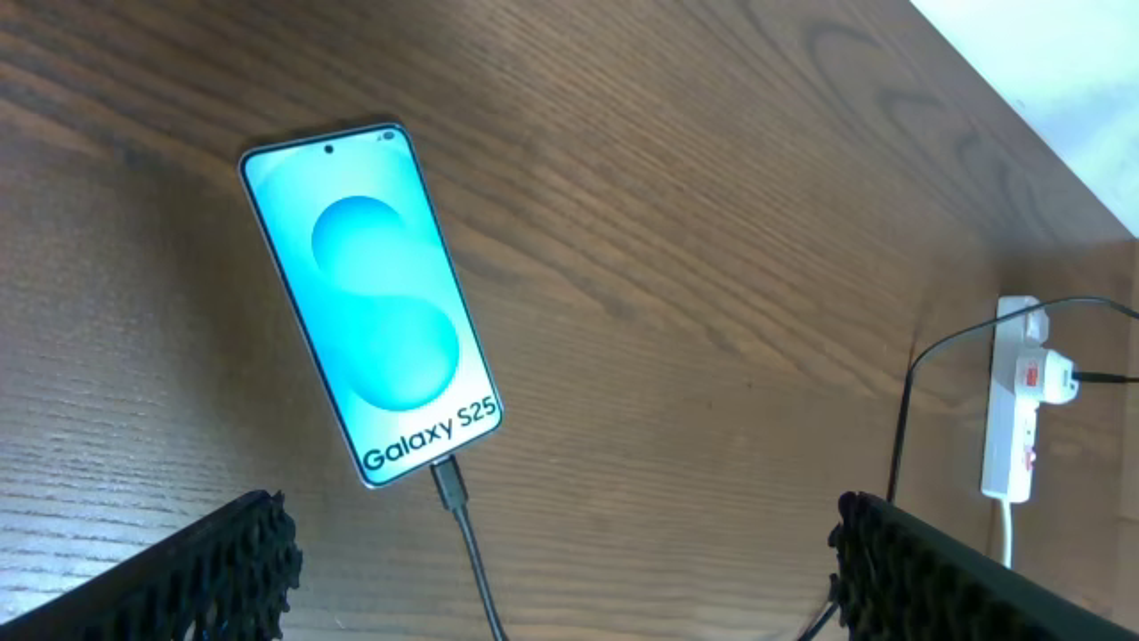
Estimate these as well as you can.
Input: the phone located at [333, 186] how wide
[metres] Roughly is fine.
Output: That'd be about 0.07 metres.
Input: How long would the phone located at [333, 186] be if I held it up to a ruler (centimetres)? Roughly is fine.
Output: I'd say 14 centimetres.
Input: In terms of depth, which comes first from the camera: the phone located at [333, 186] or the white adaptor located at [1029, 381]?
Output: Should be the phone.
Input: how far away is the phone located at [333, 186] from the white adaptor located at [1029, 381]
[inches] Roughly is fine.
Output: Roughly 25 inches in a straight line.
